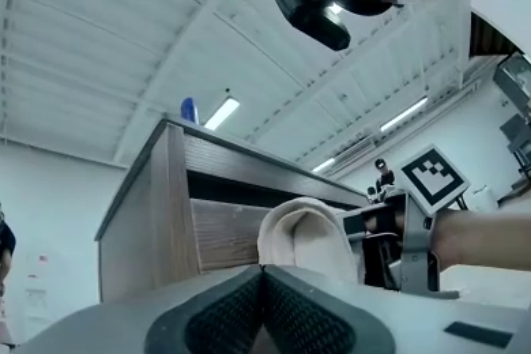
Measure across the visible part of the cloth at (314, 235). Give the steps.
Real size ≈ 9.2 cm
Edge pixels: (260, 225), (349, 243)
Size in pixels = √((349 - 260)² + (243 - 225)²) = 91 px
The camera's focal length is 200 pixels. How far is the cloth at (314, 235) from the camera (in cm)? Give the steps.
Depth = focal length · real size / size in pixels = 200 · 9.2 / 91 = 20.2 cm
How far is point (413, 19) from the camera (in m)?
2.124
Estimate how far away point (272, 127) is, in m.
3.539
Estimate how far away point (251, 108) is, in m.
3.259
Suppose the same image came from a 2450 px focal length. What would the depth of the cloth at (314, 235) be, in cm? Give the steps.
Depth = focal length · real size / size in pixels = 2450 · 9.2 / 91 = 247.7 cm
